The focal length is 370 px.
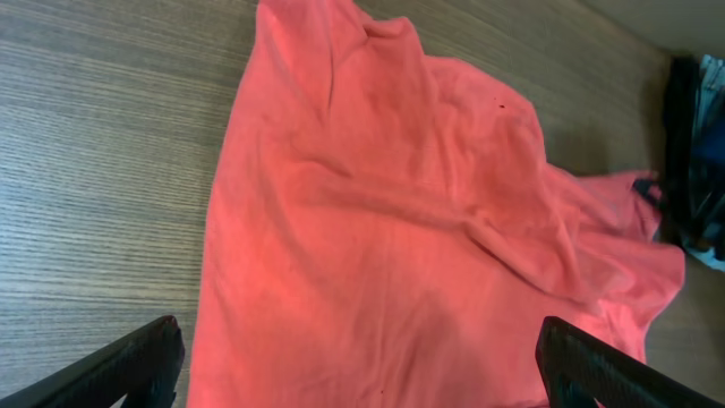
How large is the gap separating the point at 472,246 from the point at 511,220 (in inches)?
1.96

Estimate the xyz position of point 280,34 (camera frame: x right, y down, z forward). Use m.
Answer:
(-0.057, -0.118, 0.253)

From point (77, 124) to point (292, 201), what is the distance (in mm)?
128

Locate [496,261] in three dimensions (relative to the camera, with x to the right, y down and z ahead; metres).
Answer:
(0.119, 0.050, 0.327)

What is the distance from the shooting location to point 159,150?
0.723 feet

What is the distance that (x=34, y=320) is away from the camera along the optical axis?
7.29 inches

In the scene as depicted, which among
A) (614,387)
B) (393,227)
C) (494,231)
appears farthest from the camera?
(494,231)

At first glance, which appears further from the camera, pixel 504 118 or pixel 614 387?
pixel 504 118

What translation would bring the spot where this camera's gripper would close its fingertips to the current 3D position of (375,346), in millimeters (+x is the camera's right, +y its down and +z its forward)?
(10, 68, 169)

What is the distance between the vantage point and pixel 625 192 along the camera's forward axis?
0.410 metres

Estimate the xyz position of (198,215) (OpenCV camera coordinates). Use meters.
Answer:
(-0.101, 0.007, 0.226)

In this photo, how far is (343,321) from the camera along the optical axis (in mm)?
256

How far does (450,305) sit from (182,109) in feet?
0.791

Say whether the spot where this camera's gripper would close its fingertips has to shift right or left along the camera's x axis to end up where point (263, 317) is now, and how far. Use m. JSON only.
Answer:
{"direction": "left", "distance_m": 0.062}

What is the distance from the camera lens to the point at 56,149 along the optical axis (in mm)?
198

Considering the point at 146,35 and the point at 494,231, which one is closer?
the point at 146,35

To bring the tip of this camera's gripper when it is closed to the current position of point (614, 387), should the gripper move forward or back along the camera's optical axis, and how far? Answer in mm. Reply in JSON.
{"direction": "back", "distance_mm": 28}

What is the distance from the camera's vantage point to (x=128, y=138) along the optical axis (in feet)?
0.702

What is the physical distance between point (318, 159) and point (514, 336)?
231 mm

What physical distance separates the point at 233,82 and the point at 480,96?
0.212 m

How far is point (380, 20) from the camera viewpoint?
11.67 inches

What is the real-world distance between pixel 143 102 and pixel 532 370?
370 mm

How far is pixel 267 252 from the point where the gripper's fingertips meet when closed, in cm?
15.5

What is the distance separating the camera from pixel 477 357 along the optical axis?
30.2 cm

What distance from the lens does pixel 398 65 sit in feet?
0.974

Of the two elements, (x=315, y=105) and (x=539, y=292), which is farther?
(x=539, y=292)

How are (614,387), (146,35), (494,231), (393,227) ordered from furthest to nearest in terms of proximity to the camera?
1. (494,231)
2. (393,227)
3. (146,35)
4. (614,387)
